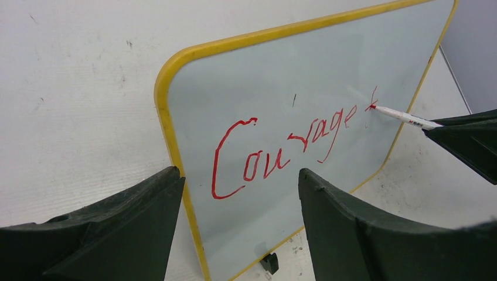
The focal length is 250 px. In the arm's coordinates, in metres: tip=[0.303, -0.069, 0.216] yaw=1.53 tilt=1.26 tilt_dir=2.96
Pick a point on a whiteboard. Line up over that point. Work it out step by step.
Whiteboard: at (266, 93)
Where the gripper would land: (216, 186)
Error right in the image ≈ 0.020 m
Error up in the image ≈ 0.058 m
Image right, in the arm's axes = (cos(yaw), sin(yaw)) = (cos(1.53), sin(1.53)) = (0.041, 0.999)
Image up, in the arm's axes = (-sin(yaw), cos(yaw)) = (-0.999, 0.041)
Move = error right × image right + error up × image up = 0.020 × (0.041, 0.999) + 0.058 × (-0.999, 0.041) = (-0.057, 0.022) m
New position = tip + move = (0.303, -0.069) + (-0.057, 0.022) = (0.246, -0.047) m
Length of the move = √((-0.057)² + 0.022²) = 0.061 m
Lined up already (within 0.02 m)? 0.061 ≥ 0.02, so no
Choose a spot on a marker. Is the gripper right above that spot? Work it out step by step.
Marker: at (425, 124)
Where the gripper would land: (216, 186)
Error right in the image ≈ 0.225 m
Error up in the image ≈ 0.080 m
Image right, in the arm's axes = (cos(yaw), sin(yaw)) = (cos(1.53), sin(1.53)) = (0.041, 0.999)
Image up, in the arm's axes = (-sin(yaw), cos(yaw)) = (-0.999, 0.041)
Move = error right × image right + error up × image up = 0.225 × (0.041, 0.999) + 0.080 × (-0.999, 0.041) = (-0.071, 0.228) m
New position = tip + move = (0.303, -0.069) + (-0.071, 0.228) = (0.232, 0.159) m
Length of the move = √((-0.071)² + 0.228²) = 0.239 m
Lined up (within 0.02 m)? 0.239 ≥ 0.02, so no
